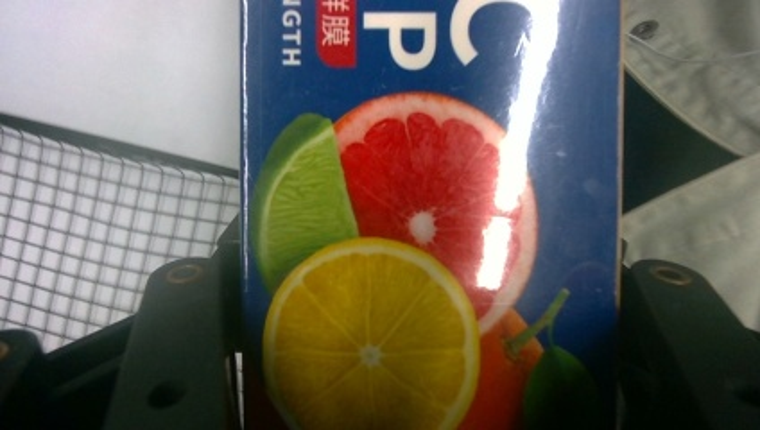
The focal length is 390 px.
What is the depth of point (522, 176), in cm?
7.0
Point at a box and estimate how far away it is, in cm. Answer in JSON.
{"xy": [431, 108], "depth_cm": 7.0}
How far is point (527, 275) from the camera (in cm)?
7.0
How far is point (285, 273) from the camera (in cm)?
7.0
